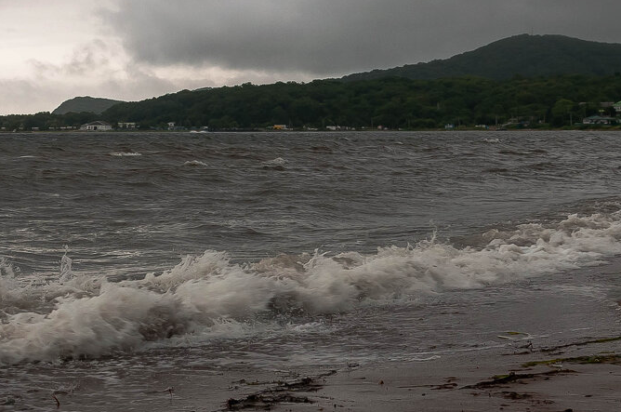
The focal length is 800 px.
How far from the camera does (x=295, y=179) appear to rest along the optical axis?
87.5 ft

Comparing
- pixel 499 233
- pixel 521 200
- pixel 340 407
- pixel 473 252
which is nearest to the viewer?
pixel 340 407

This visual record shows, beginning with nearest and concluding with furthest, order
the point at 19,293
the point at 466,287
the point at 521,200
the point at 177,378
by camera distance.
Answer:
the point at 177,378, the point at 19,293, the point at 466,287, the point at 521,200

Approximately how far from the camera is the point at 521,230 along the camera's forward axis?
48.5 feet

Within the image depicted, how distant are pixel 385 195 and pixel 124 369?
1714 centimetres

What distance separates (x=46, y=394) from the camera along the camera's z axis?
214 inches

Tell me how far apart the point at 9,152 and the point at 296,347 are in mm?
34528

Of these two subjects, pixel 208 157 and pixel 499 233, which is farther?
pixel 208 157

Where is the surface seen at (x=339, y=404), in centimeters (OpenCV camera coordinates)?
(19, 127, 512)

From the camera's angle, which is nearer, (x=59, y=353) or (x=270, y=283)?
(x=59, y=353)

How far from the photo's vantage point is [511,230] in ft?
49.8

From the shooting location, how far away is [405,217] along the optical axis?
18374 mm

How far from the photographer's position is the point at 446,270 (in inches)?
418

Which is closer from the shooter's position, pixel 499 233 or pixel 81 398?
pixel 81 398

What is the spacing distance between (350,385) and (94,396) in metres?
1.79

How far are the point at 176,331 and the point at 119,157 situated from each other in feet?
91.9

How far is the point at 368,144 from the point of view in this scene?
2240 inches

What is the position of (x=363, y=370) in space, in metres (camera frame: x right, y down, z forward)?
(0.40, 1.25, 6.11)

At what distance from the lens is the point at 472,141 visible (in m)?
68.0

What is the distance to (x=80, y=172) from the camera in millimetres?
26262

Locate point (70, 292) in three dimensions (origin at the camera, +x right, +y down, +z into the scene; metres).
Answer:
(-2.53, 0.91, 8.25)

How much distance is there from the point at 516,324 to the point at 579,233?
711 cm

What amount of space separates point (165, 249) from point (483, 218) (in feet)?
26.4
